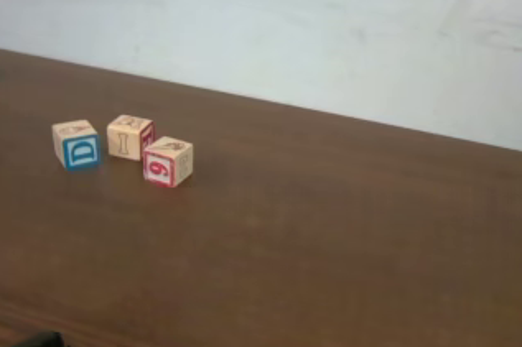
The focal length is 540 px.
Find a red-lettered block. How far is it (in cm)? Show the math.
Pixel: (168, 157)
Edges: (144, 161), (193, 161)
Apparent size = 193 - 144 = 49 px
Physical size ≈ 4.1 cm
Depth = focal length * physical size / apparent size = 540 * 4.1 / 49 = 45.2 cm
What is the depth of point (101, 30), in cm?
65.4
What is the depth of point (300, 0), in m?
0.59
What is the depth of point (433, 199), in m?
0.50
